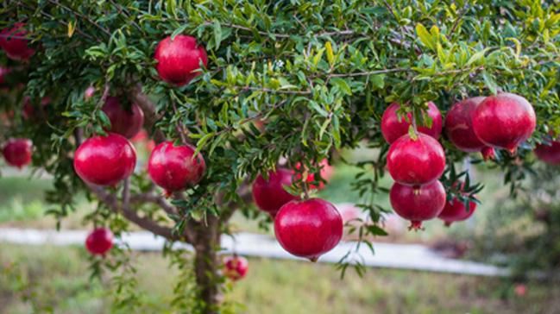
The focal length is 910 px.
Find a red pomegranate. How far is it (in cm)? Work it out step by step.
Position in the image: (308, 228)
Endpoints: (274, 227), (342, 228)
Apparent size = sqrt((342 - 274)^2 + (228 - 227)^2) = 68 px
Real size: about 9.5 cm
Distance from the camera = focal length * real size / apparent size = 910 * 9.5 / 68 = 127.1 cm
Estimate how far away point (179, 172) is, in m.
1.299
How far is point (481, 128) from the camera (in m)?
1.206
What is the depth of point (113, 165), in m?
1.342
